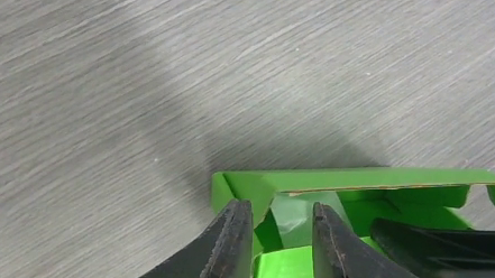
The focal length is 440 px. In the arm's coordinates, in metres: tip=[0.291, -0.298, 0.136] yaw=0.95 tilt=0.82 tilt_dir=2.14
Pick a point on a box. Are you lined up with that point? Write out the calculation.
Box: pixel (422, 197)
Spot straight below the gripper: (205, 162)
Gap right in the image ≈ 0.129 m
Gap up in the image ≈ -0.024 m
Image right, in the arm's axes = (cos(yaw), sin(yaw)) = (cos(0.95), sin(0.95)) = (0.582, 0.813)
Image up, in the arm's axes = (-sin(yaw), cos(yaw)) = (-0.813, 0.582)
Move = gap right · image right + gap up · image up = 0.129 · (0.582, 0.813) + (-0.024) · (-0.813, 0.582) = (0.095, 0.091) m
Goal = tip + move = (0.291, -0.298) + (0.095, 0.091) = (0.386, -0.207) m
Distance to move = √(0.095² + 0.091²) = 0.132 m
Lined up (within 0.02 m)? 0.132 ≥ 0.02, so no
